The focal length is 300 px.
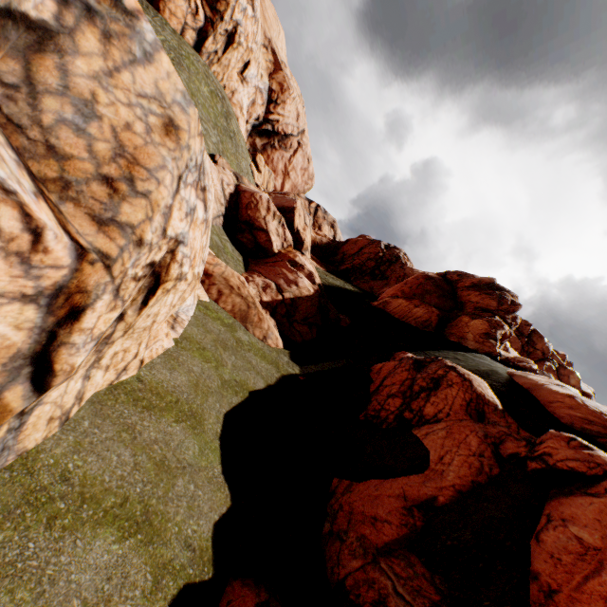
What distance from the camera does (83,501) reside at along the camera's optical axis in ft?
19.3

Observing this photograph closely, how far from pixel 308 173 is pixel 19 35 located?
77.8 meters

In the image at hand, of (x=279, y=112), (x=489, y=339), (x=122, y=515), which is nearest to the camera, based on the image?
(x=122, y=515)

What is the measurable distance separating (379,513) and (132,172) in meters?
11.1

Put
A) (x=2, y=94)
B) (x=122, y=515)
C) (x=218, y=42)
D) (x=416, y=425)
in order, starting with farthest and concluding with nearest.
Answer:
(x=218, y=42) → (x=416, y=425) → (x=122, y=515) → (x=2, y=94)

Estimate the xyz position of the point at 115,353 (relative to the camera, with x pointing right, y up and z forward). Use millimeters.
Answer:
(-4451, -1177, 7176)

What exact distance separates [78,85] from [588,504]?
1470 cm

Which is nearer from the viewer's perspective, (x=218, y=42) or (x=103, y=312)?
(x=103, y=312)

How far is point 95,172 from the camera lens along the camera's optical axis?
4.80 meters

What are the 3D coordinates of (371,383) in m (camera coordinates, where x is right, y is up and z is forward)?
(3.60, -4.25, 16.11)

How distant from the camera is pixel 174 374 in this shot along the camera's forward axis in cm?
984

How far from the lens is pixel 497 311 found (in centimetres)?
2552

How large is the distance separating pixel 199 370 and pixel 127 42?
9004 mm

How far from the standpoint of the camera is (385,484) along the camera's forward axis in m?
10.4

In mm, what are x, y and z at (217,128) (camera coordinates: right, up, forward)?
(-9492, 19351, 33562)

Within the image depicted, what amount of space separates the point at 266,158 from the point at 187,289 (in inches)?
2626

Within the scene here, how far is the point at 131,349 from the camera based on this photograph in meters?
7.85

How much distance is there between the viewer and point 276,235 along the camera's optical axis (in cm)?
2641

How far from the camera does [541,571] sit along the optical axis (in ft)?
24.8

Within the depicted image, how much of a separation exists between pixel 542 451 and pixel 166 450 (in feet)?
38.5

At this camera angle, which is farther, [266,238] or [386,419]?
[266,238]

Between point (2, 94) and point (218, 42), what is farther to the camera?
point (218, 42)

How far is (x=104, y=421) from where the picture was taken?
720 cm
